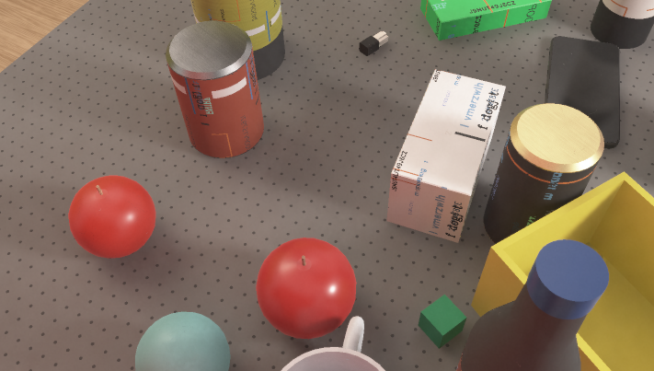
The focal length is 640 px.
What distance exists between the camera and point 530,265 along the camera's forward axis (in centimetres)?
50.6

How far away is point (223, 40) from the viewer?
1.809 feet

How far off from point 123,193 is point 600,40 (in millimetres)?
523

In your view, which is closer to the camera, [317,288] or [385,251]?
[317,288]

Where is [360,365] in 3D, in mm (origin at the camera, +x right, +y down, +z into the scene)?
(22, 119, 425)

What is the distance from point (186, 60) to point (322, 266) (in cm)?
21.3

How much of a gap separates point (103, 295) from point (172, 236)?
0.249 feet

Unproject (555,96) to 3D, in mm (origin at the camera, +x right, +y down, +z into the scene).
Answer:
(227, -89, 643)

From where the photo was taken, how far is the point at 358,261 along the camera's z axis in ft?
1.782

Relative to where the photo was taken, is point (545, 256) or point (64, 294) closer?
point (545, 256)

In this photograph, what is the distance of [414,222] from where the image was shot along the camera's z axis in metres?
0.552

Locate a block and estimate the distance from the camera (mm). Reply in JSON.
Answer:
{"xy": [441, 321], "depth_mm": 483}

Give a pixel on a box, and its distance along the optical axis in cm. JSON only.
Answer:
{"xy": [484, 5], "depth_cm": 70.4}

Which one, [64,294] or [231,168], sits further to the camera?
[231,168]

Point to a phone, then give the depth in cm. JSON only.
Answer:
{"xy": [587, 82], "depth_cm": 65.3}

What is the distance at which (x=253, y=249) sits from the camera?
553 millimetres

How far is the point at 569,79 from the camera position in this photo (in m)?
0.656

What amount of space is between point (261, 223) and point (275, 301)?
122 mm

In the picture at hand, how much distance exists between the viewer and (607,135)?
610 mm

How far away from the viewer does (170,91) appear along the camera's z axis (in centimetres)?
67.1
